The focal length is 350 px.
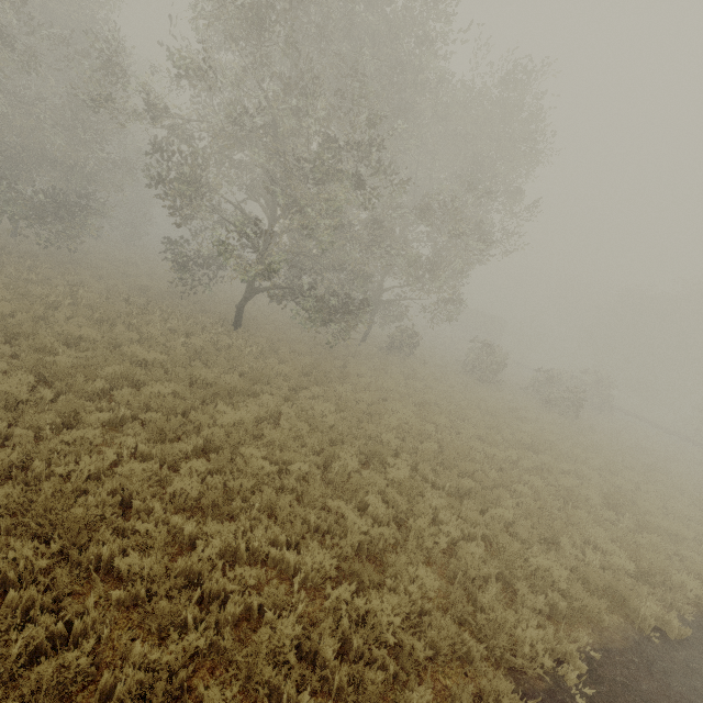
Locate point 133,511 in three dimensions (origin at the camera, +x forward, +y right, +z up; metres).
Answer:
(5.51, -3.42, -2.51)

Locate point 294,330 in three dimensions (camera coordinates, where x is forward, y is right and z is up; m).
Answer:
(21.36, -3.44, 1.30)

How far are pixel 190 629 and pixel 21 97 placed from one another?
25.3 metres

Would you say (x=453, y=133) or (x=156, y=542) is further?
(x=453, y=133)

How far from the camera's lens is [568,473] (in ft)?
44.6

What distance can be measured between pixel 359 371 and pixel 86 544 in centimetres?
1324

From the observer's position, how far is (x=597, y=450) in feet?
53.7

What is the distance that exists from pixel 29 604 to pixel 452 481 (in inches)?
330

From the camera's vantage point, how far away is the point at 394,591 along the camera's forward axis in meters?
5.67

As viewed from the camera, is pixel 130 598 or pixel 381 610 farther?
pixel 381 610

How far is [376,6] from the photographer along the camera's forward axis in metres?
13.2

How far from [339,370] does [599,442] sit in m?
14.0

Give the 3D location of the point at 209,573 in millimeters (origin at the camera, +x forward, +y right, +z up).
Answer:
(5082, -2057, -3216)

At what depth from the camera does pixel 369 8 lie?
14016 millimetres

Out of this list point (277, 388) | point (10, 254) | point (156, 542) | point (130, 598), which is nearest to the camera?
point (130, 598)

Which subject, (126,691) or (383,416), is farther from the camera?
(383,416)

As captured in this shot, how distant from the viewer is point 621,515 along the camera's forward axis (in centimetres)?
1160

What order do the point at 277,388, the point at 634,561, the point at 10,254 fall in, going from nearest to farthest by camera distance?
the point at 634,561 < the point at 277,388 < the point at 10,254

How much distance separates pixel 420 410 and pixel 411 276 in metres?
8.85

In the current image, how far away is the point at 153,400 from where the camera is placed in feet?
27.4

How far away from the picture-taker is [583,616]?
6.22m

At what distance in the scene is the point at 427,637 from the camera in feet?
15.9
